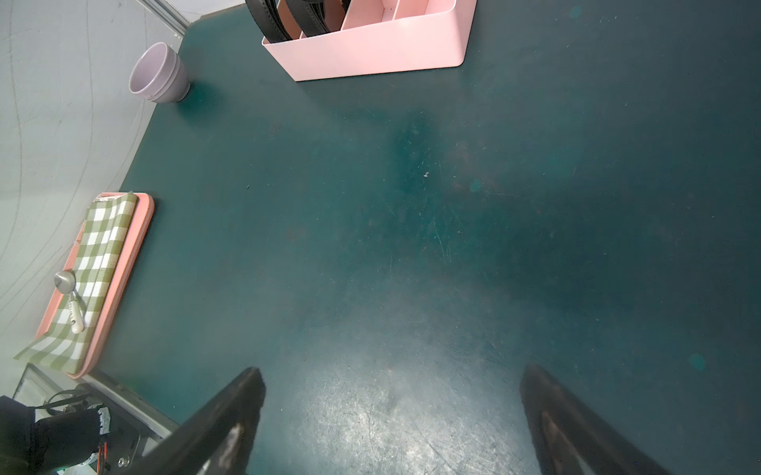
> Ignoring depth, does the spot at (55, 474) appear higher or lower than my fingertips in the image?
Lower
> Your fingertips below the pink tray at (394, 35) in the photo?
Yes
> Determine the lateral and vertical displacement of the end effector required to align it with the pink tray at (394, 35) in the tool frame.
Right by 0.010 metres / up by 0.146 metres
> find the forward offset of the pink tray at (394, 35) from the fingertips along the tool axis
About 0.343 metres
